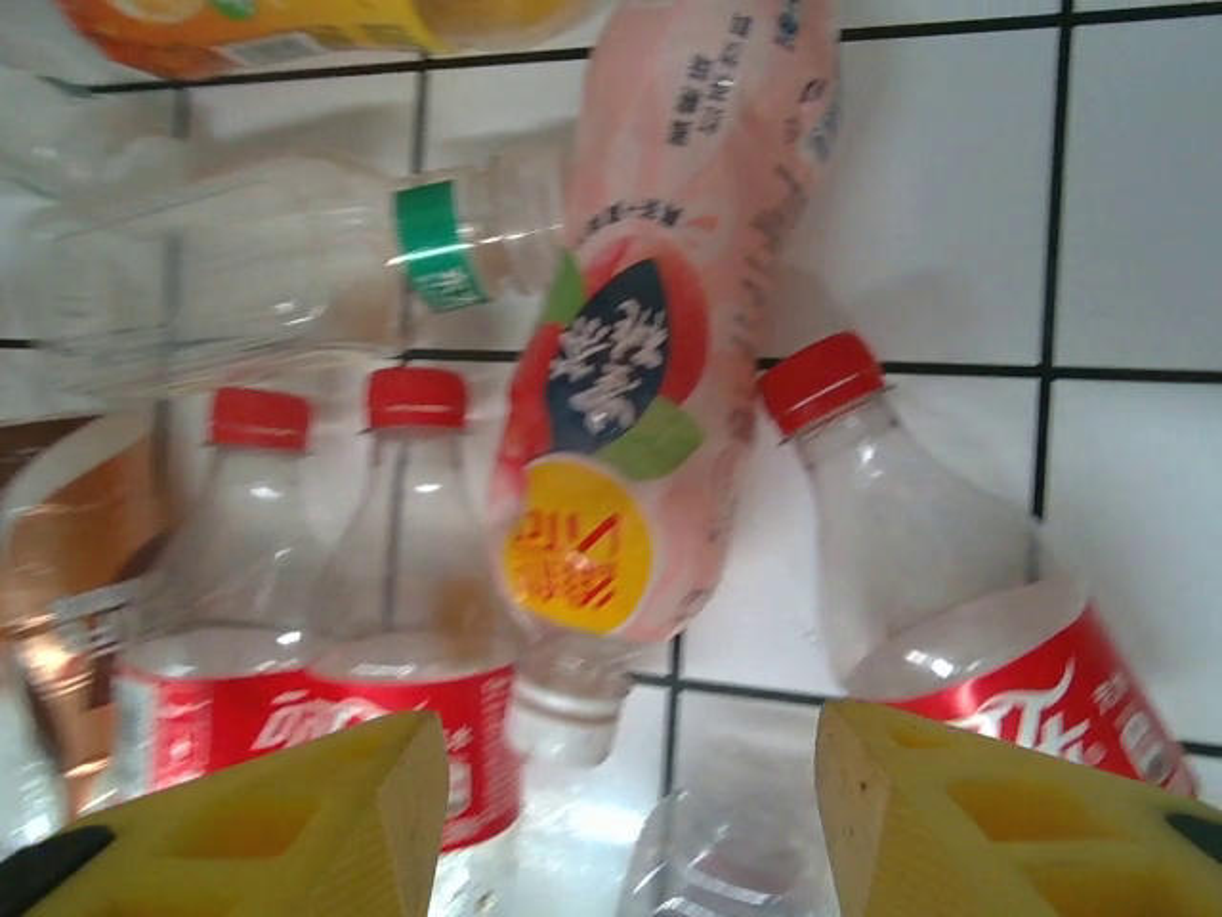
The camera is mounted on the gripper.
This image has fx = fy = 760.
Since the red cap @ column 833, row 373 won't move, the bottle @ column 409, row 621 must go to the right in the image to meet it.
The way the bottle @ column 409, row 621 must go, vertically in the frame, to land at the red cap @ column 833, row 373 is up.
